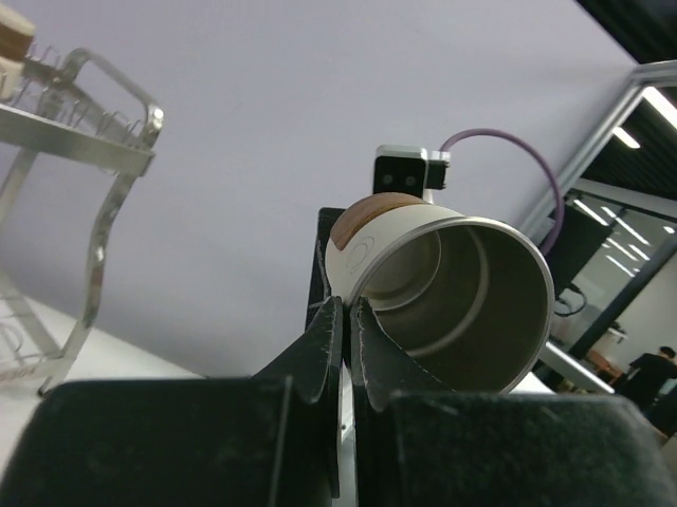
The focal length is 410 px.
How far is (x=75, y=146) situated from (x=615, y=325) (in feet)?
16.560

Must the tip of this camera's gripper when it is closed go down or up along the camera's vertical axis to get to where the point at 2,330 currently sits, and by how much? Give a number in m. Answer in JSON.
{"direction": "down", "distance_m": 0.086}

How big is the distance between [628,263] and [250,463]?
17.323 ft

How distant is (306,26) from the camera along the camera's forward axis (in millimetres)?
677

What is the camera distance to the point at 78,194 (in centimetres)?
70.9

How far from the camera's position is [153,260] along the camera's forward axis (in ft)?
2.495

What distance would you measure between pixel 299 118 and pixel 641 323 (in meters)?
4.593

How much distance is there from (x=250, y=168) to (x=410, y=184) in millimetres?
469

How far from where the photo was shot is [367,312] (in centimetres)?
12.5

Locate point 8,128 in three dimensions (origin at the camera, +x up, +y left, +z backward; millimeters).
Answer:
(107, 283, -346)

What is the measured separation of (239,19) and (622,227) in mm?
4980

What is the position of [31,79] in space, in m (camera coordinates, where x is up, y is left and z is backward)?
(0.237, 0.425, -0.555)

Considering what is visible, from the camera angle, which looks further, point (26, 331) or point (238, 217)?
point (238, 217)

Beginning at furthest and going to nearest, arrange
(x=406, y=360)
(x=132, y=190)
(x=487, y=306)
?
(x=132, y=190)
(x=487, y=306)
(x=406, y=360)

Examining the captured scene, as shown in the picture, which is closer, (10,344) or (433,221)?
(433,221)

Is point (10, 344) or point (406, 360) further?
point (10, 344)

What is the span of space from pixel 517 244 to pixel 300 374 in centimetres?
10.7

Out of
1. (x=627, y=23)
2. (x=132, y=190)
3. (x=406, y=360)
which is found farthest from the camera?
(x=627, y=23)

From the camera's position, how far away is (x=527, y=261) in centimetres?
15.4

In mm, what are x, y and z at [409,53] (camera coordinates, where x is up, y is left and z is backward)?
(350, -115, -714)

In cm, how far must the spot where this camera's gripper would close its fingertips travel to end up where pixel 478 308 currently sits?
6.9

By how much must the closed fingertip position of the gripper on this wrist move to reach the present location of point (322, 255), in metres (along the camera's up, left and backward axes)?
(0.018, 0.017, -0.148)

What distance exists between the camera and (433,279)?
20.7 centimetres

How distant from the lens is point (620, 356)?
407.6 cm

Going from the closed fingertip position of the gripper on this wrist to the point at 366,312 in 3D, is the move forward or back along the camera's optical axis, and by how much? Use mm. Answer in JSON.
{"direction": "back", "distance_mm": 25}

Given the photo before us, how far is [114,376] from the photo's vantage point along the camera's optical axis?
0.658 m

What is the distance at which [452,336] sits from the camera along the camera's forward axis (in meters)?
0.187
